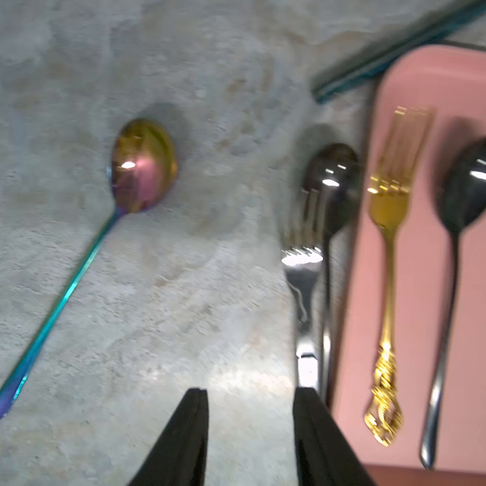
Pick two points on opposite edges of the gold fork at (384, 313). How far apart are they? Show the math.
True size ≈ 20.7 cm
Opposite edges: (372, 432), (405, 107)
Size in pixels = √((405 − 372)² + (432 − 107)²) = 327 px
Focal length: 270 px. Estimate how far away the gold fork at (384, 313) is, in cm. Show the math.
Distance from the camera = focal length × true size / size in pixels = 270 × 20.7 / 327 = 17.1 cm
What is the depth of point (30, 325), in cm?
18.0
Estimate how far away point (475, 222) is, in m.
0.171
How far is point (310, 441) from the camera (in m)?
0.071
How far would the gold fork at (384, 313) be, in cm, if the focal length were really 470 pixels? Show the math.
Distance from the camera = focal length × true size / size in pixels = 470 × 20.7 / 327 = 29.8 cm
